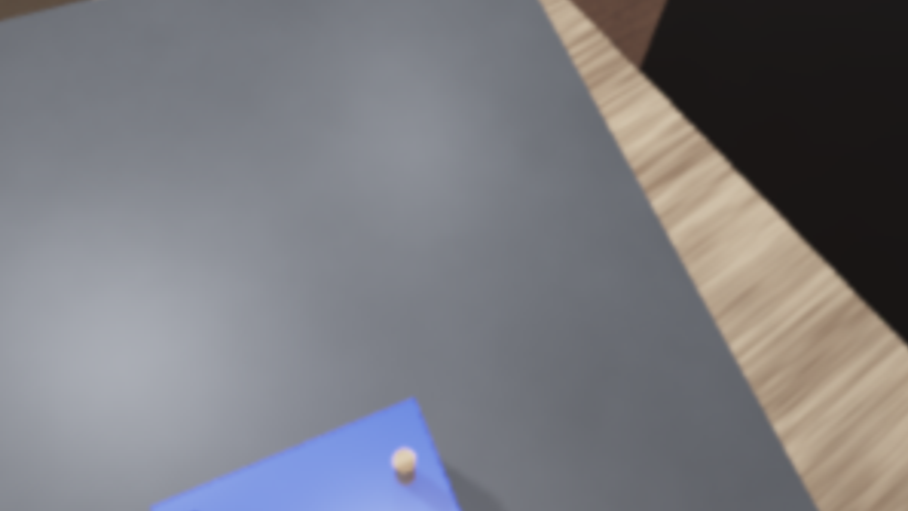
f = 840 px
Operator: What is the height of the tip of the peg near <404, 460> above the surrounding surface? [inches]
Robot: 0.9 inches
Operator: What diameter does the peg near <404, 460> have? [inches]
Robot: 0.2 inches
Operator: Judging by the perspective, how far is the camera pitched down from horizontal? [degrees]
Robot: 66 deg
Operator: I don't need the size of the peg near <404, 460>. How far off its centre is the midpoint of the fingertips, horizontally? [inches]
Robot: 1.4 inches
